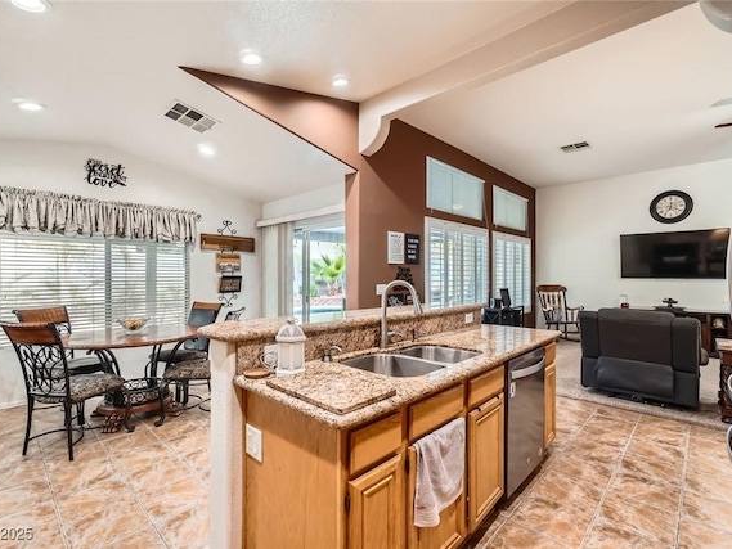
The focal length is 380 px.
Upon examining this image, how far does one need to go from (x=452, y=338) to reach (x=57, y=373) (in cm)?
326

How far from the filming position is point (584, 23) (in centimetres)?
233

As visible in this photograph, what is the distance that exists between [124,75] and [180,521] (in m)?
3.03

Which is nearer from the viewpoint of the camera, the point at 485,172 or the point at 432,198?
the point at 432,198

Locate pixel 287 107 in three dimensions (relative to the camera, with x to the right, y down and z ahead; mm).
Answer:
(-681, -1456, 3342)

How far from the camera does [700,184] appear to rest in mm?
6007

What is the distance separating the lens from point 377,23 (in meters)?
2.46

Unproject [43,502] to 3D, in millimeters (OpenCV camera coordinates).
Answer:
(-1904, 1343, 2290)

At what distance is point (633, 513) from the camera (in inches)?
82.9

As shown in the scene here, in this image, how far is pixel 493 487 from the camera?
77.3 inches

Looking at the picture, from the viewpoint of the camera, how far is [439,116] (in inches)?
167

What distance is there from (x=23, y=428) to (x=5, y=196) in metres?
2.26

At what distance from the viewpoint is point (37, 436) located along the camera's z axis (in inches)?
118

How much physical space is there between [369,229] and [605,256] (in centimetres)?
516

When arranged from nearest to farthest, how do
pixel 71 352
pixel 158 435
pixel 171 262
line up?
pixel 158 435, pixel 71 352, pixel 171 262

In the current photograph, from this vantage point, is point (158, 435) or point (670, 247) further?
point (670, 247)

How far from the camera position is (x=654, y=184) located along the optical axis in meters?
6.39

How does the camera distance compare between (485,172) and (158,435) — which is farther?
(485,172)

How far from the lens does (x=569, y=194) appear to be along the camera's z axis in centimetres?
723

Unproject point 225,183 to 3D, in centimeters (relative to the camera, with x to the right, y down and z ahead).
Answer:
(-191, -125, 526)

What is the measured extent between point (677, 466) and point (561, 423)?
0.84 metres

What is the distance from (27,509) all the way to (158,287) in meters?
3.14

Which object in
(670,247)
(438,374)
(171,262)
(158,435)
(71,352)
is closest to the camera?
(438,374)
